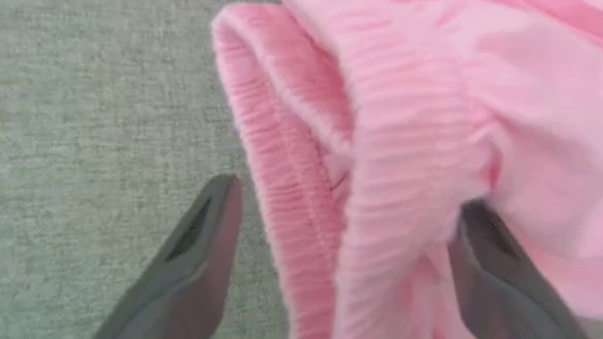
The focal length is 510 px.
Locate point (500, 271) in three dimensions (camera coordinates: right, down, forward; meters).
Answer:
(0.030, 0.016, 0.077)

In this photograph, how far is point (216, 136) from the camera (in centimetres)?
13.8

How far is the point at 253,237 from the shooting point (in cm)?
13.8

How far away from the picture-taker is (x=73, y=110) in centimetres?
13.0

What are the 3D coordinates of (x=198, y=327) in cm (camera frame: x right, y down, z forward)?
(-1.6, 2.5, 8.7)

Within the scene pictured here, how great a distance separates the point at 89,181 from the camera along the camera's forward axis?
0.428 ft

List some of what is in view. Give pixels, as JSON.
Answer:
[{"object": "gathered waistband", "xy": [406, 95]}]

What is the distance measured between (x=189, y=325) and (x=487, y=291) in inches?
1.82

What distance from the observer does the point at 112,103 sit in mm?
133

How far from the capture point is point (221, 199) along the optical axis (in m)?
0.100

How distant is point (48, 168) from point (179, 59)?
0.041 m

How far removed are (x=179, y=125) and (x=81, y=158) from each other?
0.024 metres

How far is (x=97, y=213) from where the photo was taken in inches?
5.14

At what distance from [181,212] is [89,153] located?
0.026 metres

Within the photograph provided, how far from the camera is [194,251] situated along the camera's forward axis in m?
0.090
